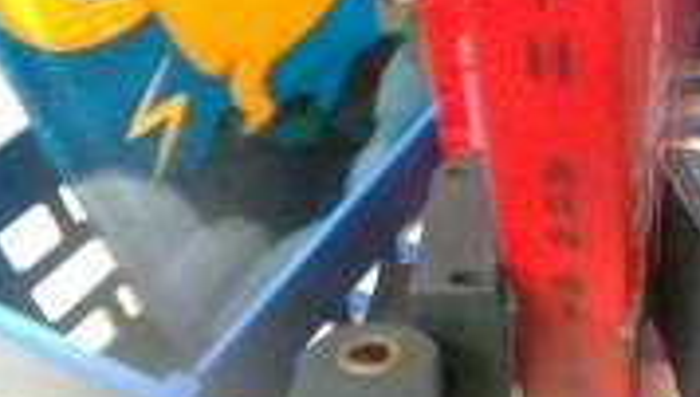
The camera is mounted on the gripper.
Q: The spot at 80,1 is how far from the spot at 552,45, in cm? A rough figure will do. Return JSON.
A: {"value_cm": 15}
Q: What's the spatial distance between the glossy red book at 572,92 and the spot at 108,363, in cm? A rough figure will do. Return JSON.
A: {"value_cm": 9}
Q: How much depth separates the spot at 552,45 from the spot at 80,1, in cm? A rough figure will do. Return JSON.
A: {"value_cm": 13}
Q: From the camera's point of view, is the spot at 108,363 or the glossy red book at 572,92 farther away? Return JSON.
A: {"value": "spot at 108,363"}
